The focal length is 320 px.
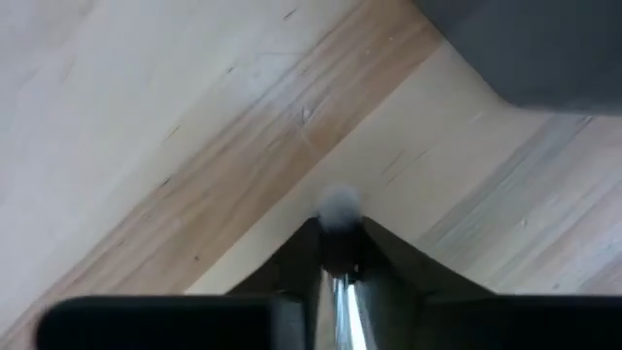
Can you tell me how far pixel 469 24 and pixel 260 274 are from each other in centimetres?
9.7

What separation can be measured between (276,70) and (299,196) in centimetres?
4.2

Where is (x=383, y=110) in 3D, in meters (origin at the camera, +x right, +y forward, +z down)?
(0.023, 0.103, -0.022)

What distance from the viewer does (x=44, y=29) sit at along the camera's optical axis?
0.332 ft

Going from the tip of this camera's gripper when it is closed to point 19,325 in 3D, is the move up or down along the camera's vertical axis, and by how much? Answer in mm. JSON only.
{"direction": "down", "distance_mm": 35}

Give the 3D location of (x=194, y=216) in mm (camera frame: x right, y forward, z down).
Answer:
(-41, 108, 13)

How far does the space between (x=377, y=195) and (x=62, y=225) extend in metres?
0.111

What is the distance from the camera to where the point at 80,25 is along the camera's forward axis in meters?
0.101

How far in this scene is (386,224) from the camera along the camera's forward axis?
0.108 metres

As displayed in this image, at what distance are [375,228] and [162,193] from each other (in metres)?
0.072

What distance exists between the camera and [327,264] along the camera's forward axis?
0.110 m

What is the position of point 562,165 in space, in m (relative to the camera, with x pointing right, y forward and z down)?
(0.085, 0.106, -0.004)

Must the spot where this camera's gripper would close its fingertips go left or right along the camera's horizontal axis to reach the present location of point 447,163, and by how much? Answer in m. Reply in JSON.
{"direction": "right", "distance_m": 0.035}

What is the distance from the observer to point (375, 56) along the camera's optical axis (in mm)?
101

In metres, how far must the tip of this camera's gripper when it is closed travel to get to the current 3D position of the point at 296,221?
0.016

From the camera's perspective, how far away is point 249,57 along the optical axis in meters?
0.101

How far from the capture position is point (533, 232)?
0.109 meters

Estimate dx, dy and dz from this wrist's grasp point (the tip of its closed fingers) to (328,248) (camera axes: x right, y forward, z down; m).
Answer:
(-0.004, 0.001, 0.006)

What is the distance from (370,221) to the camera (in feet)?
0.330

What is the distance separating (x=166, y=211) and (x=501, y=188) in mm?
116

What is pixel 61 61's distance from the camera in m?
0.102

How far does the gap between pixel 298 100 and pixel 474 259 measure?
82 mm
